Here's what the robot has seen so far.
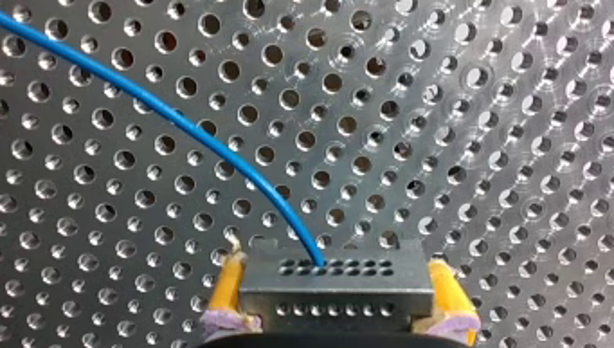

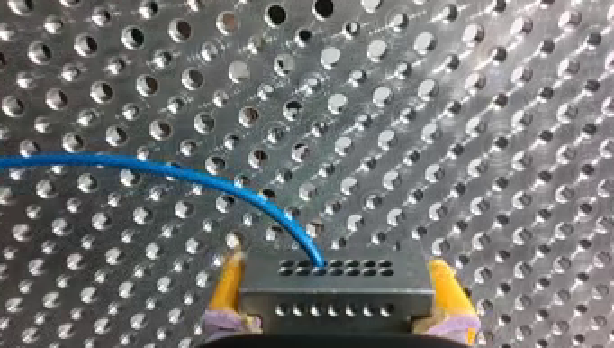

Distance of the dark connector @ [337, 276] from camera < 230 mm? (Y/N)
Y

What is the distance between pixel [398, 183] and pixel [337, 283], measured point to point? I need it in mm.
roughly 147 mm

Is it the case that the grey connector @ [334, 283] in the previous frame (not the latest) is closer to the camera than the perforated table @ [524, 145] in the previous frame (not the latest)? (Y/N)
Y

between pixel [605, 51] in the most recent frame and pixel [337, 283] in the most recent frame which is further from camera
The farther one is pixel [605, 51] in the most recent frame.

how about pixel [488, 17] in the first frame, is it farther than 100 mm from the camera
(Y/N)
Y

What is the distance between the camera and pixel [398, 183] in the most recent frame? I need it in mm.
255 mm, roughly.

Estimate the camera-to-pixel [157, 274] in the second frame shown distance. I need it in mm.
The camera is 276 mm from pixel [157, 274] in the second frame shown.

